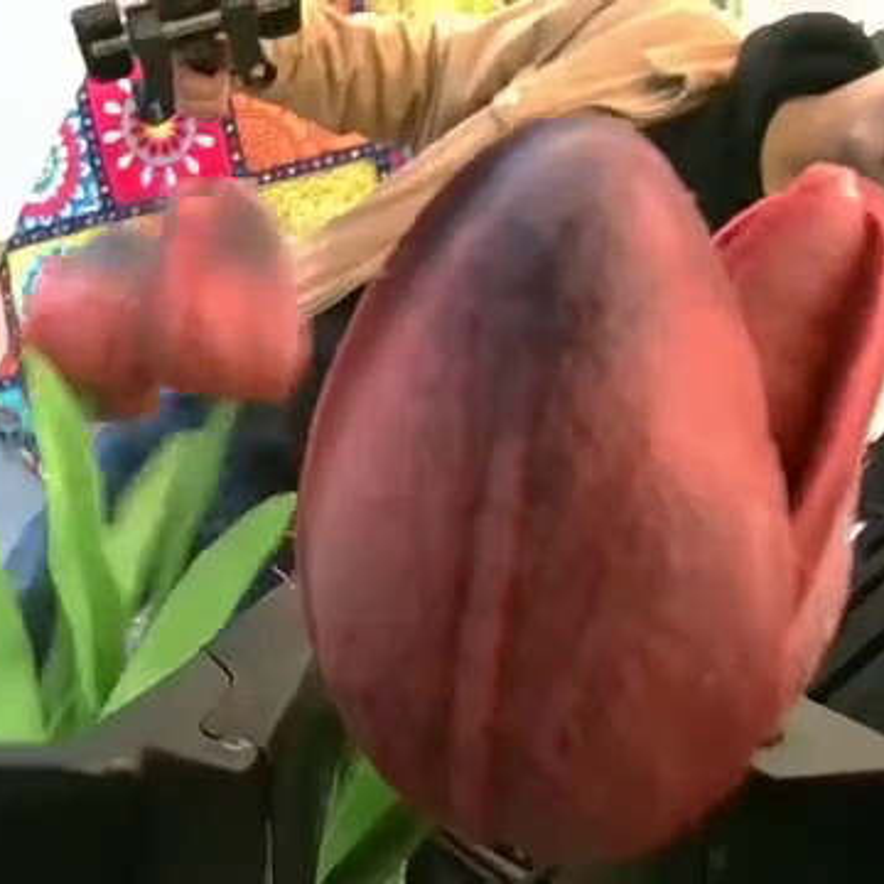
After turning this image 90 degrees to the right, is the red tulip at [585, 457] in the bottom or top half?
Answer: Bottom
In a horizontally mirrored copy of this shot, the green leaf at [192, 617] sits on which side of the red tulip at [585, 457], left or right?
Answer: Right
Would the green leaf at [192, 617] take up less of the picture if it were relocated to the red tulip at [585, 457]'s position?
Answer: No
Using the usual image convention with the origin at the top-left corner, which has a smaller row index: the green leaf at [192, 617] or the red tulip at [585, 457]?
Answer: The red tulip
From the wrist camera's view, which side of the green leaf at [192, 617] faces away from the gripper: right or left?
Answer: Left
